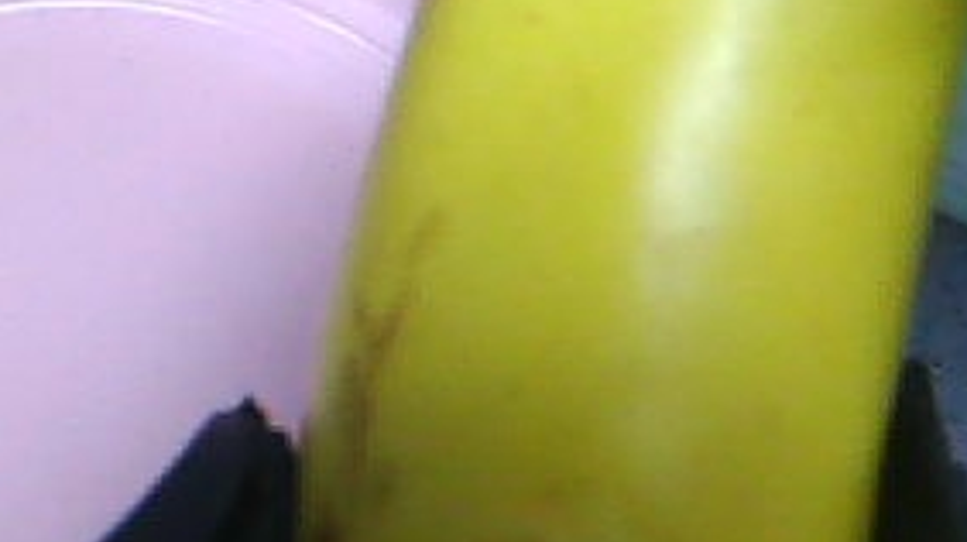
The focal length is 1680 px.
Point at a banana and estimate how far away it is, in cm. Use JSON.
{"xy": [618, 341], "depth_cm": 9.4}
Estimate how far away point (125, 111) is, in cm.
28.2
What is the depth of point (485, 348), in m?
0.095
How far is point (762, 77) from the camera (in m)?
0.097
